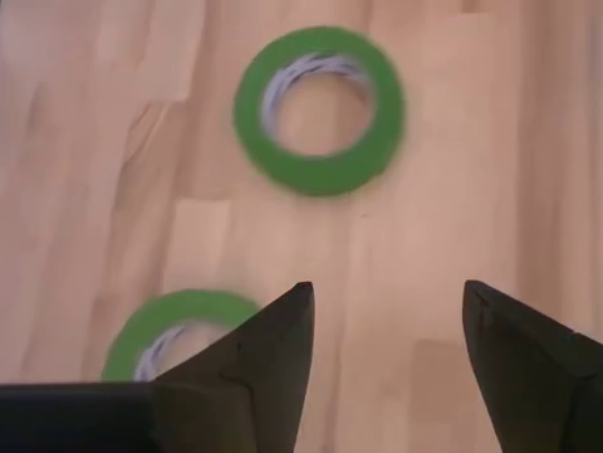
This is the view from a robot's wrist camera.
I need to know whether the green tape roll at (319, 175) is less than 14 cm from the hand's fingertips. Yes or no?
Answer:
no
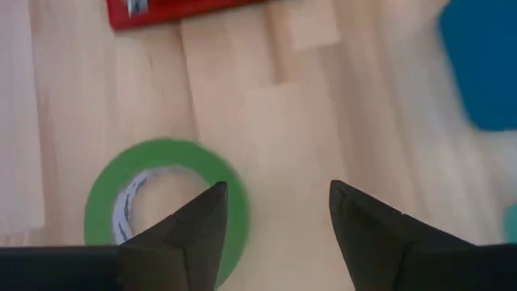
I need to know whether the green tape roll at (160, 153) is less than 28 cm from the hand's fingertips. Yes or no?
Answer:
yes
